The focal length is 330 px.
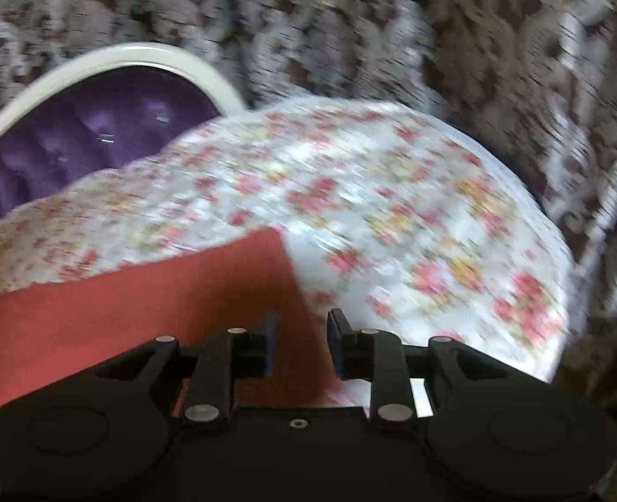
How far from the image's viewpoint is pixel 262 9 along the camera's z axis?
0.423 m

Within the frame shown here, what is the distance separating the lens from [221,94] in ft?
1.649

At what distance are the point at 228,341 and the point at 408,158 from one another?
0.311 m

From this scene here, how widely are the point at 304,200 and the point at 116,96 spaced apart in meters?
0.381

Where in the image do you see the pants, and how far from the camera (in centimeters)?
(143, 305), 23.6 centimeters

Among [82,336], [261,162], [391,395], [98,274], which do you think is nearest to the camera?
[391,395]

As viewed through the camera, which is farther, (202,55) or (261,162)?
(202,55)

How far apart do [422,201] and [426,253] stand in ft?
0.219

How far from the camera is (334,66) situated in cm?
54.9

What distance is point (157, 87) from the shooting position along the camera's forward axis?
44.1 centimetres

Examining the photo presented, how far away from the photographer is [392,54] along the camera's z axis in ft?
1.441

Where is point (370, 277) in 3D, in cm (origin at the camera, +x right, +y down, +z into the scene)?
(4.2, 1.8, 21.9)

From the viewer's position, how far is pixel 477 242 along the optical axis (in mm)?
225

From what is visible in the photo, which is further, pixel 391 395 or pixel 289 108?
pixel 289 108

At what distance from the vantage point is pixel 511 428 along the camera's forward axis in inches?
1.83

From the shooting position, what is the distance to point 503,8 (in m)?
0.228

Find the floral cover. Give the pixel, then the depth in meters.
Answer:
(385, 217), 0.266 meters

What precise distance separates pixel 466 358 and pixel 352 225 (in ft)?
0.641

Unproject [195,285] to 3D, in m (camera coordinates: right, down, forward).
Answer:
(-0.089, 0.027, 0.246)
